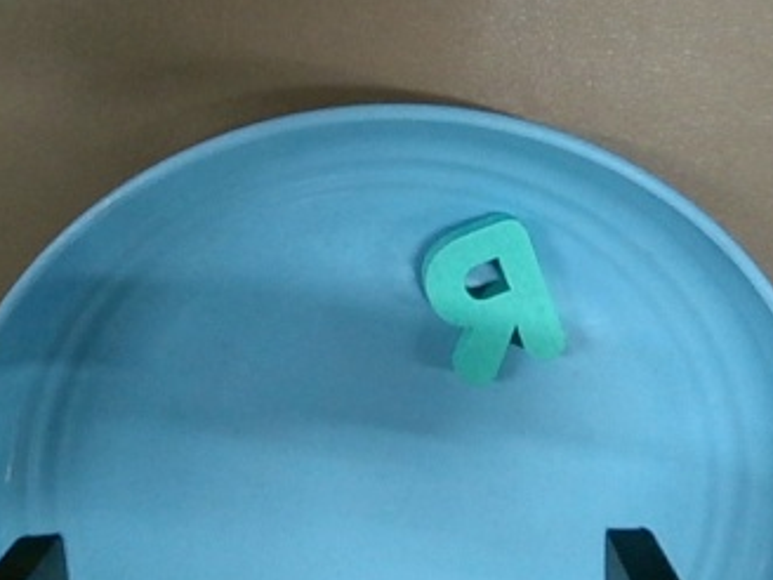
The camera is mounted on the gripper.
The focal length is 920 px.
Going 5 inches along the direction the fingers point: short of the blue plate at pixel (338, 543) still? Answer yes or no.
no
In the tool frame, what is the left/right and up/down move toward the blue plate in inches?
0.1 inches left, then 1.0 inches down
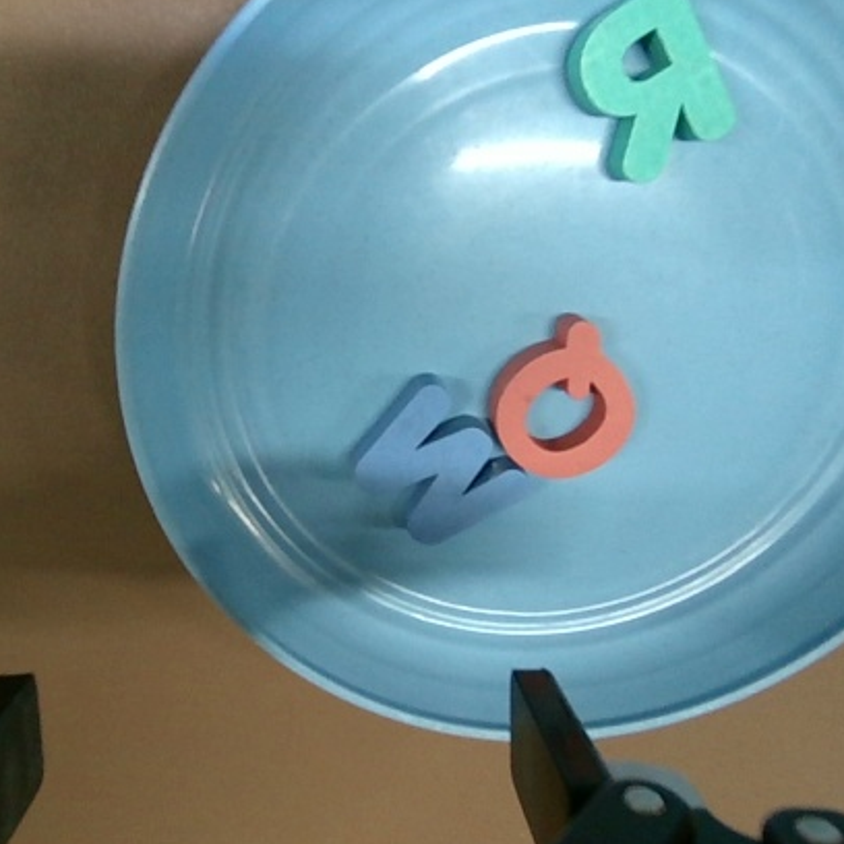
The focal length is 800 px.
Going 0.4 inches along the direction the fingers point: short of the blue plate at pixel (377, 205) still? Answer yes or no.
yes
In the tool frame, what is the left/right and up/down move toward the blue plate in inches?
0.8 inches right, then 3.9 inches up
